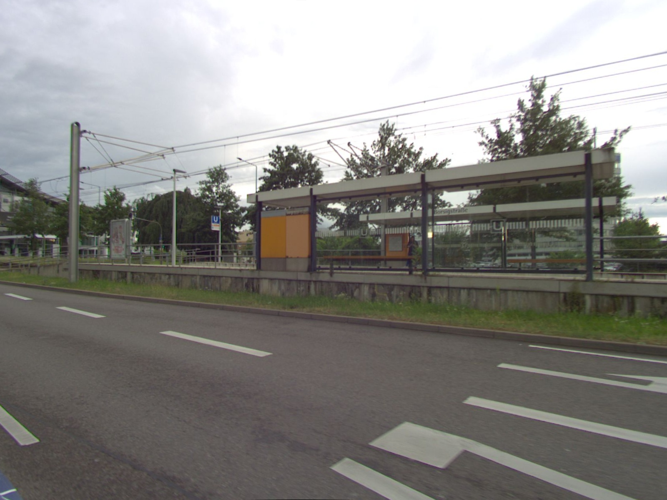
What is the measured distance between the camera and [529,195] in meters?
32.0

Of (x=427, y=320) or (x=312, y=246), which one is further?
(x=312, y=246)

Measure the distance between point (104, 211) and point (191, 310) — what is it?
178 ft

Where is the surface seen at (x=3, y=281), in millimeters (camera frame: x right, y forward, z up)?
(-16440, 19636, -1549)

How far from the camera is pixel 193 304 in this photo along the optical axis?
12013 millimetres

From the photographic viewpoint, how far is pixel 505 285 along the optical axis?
9979 mm

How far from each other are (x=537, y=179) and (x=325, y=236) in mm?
5874

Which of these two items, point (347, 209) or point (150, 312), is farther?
point (347, 209)

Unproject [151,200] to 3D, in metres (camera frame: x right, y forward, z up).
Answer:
(-25.50, 56.54, 6.78)

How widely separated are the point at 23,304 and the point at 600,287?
1559 cm

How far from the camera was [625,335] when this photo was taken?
23.4 ft

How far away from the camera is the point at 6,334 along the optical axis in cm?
776

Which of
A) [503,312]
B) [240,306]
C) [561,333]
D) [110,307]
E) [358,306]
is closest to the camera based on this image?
[561,333]

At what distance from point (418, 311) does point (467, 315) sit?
106cm

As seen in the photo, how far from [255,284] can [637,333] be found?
1032 cm

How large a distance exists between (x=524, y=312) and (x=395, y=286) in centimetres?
326

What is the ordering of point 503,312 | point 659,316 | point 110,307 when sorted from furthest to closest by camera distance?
1. point 110,307
2. point 503,312
3. point 659,316

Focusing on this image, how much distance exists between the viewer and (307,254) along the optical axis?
1308 cm

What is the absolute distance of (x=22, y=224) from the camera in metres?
65.4

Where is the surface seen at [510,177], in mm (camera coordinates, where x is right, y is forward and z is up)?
(4364, 10661, 1759)

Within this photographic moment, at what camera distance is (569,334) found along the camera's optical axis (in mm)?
7316

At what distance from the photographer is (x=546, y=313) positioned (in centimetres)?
932
